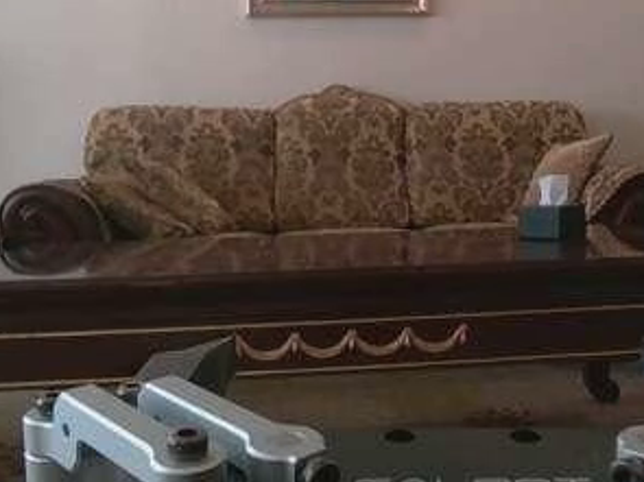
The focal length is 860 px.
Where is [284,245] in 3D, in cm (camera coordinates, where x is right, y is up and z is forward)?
(-8.6, -0.6, 210.6)

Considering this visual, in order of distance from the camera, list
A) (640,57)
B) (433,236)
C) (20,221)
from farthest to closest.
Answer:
(640,57)
(20,221)
(433,236)

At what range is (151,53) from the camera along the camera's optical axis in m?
3.707

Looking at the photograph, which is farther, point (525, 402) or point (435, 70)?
point (435, 70)

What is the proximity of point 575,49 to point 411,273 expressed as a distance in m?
2.473

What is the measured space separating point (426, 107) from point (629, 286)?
1.937 meters

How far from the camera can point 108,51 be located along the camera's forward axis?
370.3 centimetres

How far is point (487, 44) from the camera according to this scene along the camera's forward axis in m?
3.718

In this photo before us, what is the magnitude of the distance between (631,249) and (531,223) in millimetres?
286

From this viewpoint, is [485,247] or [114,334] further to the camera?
[485,247]

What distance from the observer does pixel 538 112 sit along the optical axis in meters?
3.459

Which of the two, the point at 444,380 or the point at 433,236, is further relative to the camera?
the point at 444,380

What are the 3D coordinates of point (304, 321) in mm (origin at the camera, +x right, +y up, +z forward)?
(-30, -151, 1672)

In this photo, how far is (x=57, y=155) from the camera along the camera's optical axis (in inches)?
147.30

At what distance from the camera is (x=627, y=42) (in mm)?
3718

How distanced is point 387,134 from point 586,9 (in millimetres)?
1127

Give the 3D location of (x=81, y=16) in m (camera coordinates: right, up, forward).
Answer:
(-1.024, 0.970, 3.687)

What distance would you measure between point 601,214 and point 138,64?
2056 millimetres

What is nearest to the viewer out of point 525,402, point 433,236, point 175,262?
point 175,262

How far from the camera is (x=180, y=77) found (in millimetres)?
3719

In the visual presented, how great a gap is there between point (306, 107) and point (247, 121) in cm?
24.6

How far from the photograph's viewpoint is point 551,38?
371.6cm

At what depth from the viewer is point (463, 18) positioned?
370.7cm
